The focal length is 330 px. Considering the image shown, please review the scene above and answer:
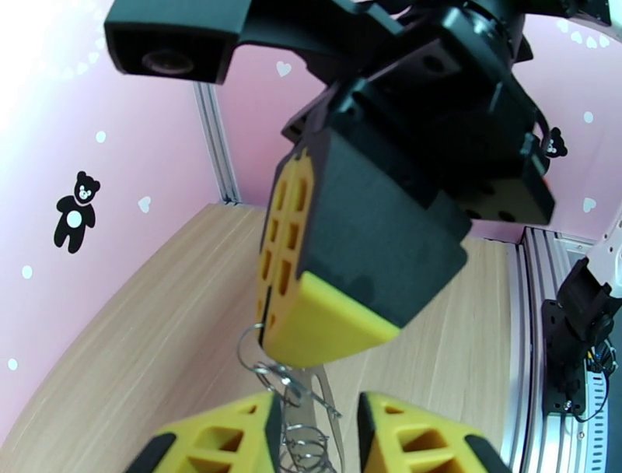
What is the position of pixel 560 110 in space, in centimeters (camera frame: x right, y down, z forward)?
(43.9, -24.2, 41.8)

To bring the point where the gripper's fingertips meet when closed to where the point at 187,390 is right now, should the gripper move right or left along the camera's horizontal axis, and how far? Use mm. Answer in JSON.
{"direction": "left", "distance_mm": 178}

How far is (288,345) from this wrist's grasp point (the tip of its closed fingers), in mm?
22

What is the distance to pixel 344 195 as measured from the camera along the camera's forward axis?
80 mm

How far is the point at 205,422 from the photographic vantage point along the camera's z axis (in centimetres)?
6.8

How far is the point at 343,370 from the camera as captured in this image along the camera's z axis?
392mm

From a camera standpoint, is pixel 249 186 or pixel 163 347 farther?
pixel 249 186

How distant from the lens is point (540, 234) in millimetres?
552

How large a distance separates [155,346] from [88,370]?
146mm

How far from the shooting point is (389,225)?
0.09 m

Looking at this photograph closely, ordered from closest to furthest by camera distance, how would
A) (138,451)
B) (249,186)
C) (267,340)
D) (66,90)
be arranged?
(267,340)
(138,451)
(66,90)
(249,186)

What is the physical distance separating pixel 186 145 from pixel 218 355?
510 mm

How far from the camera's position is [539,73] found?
401 millimetres

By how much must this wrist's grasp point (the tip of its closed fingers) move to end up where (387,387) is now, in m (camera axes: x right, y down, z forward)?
(0.083, 0.124, 0.272)

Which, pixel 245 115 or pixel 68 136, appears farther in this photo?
pixel 245 115

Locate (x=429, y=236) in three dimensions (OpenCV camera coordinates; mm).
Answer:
(32, -2, 91)

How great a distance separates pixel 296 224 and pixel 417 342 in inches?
14.73

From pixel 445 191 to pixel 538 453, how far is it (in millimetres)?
366

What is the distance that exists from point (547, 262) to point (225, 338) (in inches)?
22.45

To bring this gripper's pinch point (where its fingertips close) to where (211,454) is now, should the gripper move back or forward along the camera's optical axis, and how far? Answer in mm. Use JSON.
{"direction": "back", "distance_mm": 34}

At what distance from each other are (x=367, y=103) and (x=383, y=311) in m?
0.06

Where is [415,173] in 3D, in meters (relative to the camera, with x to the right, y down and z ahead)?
(0.029, -0.021, 0.093)

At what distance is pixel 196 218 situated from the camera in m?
0.75

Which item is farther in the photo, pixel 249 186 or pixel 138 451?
pixel 249 186

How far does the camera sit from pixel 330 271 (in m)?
0.08

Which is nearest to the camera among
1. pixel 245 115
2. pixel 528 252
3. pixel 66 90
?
pixel 66 90

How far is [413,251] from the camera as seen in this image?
0.293ft
